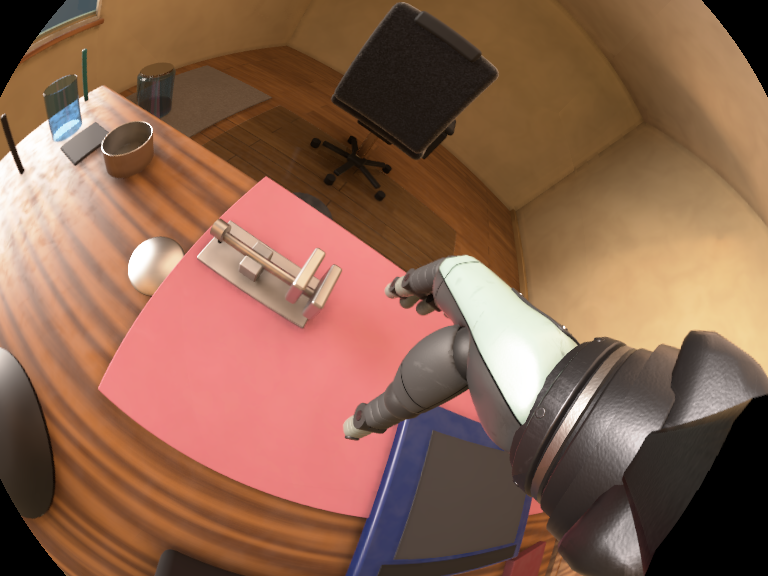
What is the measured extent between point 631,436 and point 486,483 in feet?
1.847

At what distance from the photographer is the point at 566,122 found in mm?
2260

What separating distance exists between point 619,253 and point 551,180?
5.911 ft

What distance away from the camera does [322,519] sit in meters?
0.263

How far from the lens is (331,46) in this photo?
2329 millimetres

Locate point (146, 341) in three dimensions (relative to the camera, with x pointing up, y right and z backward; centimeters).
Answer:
(-7.0, -31.1, -23.2)

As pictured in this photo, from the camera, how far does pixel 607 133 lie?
2.070 m

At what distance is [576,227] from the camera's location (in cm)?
231.0

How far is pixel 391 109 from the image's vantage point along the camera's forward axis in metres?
1.084

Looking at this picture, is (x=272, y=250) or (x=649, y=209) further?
(x=649, y=209)

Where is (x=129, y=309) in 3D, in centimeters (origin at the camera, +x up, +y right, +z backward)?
(-3.0, -35.4, -23.4)

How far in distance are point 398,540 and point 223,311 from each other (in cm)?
44.9

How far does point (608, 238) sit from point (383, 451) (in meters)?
2.782

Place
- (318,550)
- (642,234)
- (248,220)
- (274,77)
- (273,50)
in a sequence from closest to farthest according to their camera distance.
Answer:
(318,550), (248,220), (642,234), (274,77), (273,50)

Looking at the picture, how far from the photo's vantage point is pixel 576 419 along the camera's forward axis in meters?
0.044

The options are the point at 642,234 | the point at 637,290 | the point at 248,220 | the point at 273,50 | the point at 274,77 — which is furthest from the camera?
the point at 273,50

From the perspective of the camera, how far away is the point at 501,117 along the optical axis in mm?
2582

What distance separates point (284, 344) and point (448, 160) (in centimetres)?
332.9

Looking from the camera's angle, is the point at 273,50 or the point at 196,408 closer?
the point at 196,408

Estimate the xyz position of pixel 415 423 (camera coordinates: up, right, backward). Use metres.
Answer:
(-0.226, 0.053, -0.389)

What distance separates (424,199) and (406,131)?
1.072m

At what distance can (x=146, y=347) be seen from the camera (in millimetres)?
229

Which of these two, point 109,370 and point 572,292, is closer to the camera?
point 109,370
